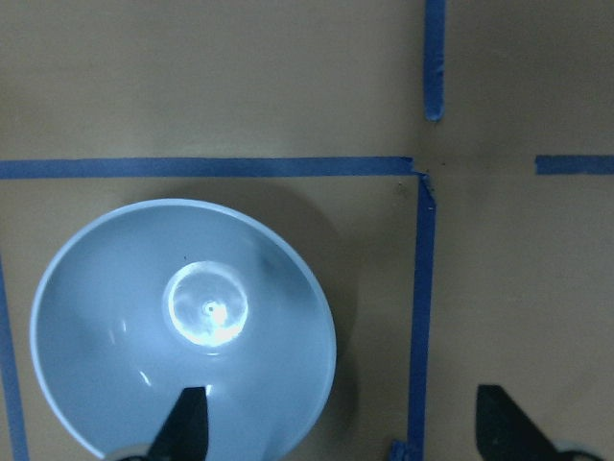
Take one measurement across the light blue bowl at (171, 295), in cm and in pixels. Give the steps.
Real size ~ 13.7 cm
Edge pixels: (31, 325), (334, 333)
Apparent size = sqrt((334 - 31)**2 + (333 - 325)**2) = 303 px
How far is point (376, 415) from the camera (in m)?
0.257
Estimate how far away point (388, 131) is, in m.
0.225
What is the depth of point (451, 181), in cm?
22.9
